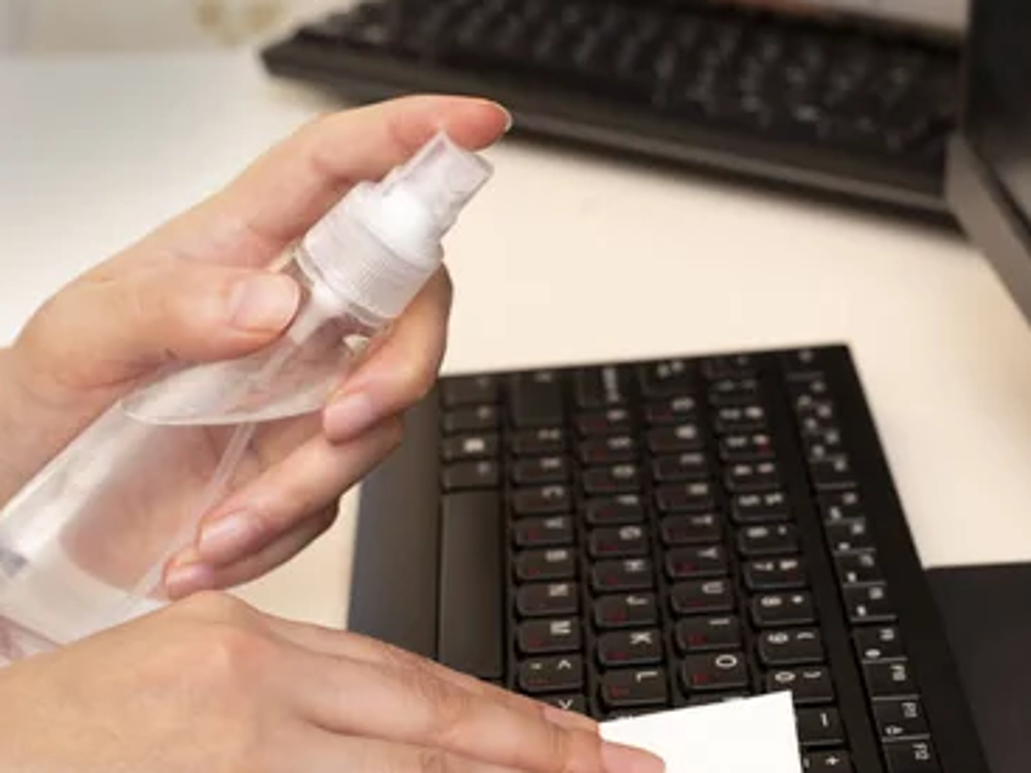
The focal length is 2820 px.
Question: Work out how far the keyboard key seen at (470,586) is from the camera's viewpoint. Use meters. No need to be exact.
Answer: 0.91 metres.

Question: How far is the black keyboard seen at (658,77) from where the picture was taken? Use meters. No need to be exact.
Answer: 1.26 metres.

